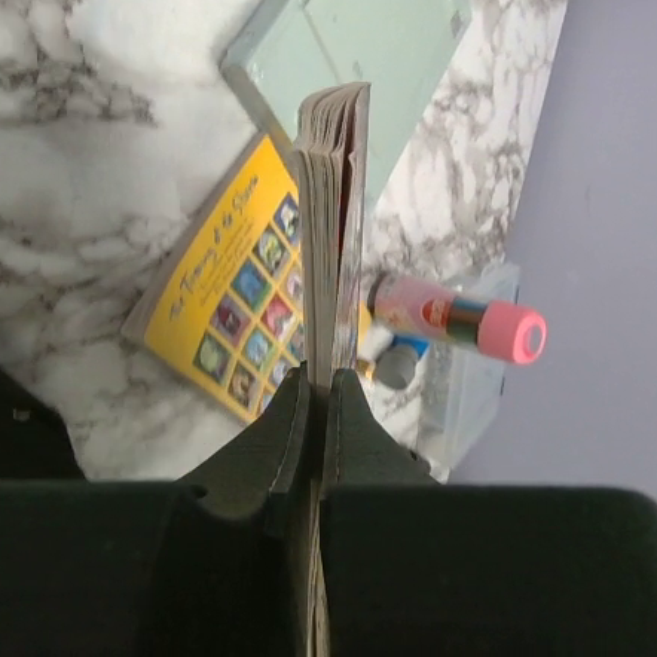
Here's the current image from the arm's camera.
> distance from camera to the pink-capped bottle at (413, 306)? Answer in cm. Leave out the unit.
44.6
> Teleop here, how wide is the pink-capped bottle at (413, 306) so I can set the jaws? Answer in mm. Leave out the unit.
37
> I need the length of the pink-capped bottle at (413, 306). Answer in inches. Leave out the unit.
5.3
